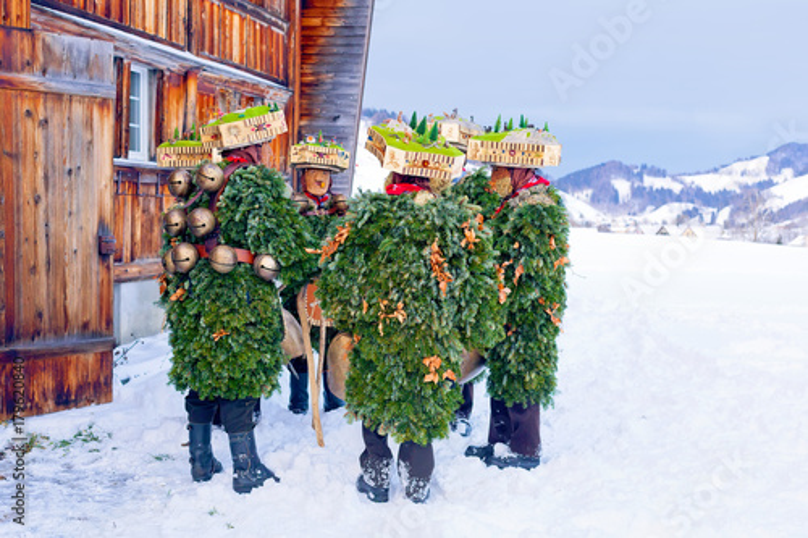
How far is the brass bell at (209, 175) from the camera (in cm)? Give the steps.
Edges: (209, 162), (209, 192)
Physical span ≈ 16.8 cm
Span in pixels = 192 − 162 = 30 px
Focal length ≈ 670 px
Depth = focal length × physical span / span in pixels = 670 × 16.8 / 30 = 375.2 cm
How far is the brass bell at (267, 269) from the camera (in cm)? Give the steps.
Edges: (266, 254), (266, 281)
Physical span ≈ 15.2 cm
Span in pixels = 281 − 254 = 27 px
Depth = focal length × physical span / span in pixels = 670 × 15.2 / 27 = 377.2 cm
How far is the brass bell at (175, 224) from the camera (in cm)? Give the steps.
Edges: (175, 207), (175, 237)
Physical span ≈ 16.9 cm
Span in pixels = 237 − 207 = 30 px
Depth = focal length × physical span / span in pixels = 670 × 16.9 / 30 = 377.4 cm
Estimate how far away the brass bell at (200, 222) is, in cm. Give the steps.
Edges: (200, 207), (200, 238)
Physical span ≈ 17.4 cm
Span in pixels = 238 − 207 = 31 px
Depth = focal length × physical span / span in pixels = 670 × 17.4 / 31 = 376.1 cm
